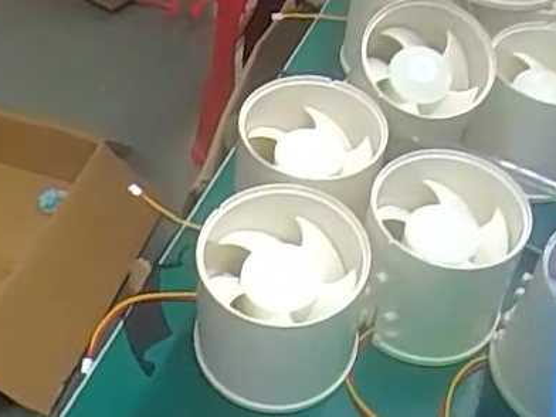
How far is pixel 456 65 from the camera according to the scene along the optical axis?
304 mm

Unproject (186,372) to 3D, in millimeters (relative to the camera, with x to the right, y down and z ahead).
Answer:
(-30, 54, 262)

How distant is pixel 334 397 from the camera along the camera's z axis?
0.258 m

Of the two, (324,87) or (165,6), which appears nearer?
(324,87)

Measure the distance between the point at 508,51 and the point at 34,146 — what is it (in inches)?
41.59

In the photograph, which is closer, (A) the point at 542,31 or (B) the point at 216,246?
(B) the point at 216,246

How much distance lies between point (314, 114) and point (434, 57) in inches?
2.10

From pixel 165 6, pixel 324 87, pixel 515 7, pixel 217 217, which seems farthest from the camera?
pixel 165 6

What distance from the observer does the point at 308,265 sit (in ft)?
0.814

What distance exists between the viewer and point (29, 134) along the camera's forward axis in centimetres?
125.5

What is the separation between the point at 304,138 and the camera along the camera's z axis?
0.957ft

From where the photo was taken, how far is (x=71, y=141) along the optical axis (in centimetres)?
122.0

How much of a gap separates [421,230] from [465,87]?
0.234 ft

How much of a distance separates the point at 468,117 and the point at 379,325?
0.294 feet

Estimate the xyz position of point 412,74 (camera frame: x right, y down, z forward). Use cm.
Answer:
(5.2, -5.2, 30.3)

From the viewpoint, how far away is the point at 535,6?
32.4 centimetres

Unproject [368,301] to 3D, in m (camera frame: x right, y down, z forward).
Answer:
(0.031, 0.032, 0.269)

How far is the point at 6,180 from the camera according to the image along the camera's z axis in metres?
1.318

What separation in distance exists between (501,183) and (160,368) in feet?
0.424

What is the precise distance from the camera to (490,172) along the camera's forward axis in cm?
26.2

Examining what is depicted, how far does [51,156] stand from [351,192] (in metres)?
1.068

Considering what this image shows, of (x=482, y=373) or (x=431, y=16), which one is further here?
(x=431, y=16)

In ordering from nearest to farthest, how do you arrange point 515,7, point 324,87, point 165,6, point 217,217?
point 217,217 → point 324,87 → point 515,7 → point 165,6
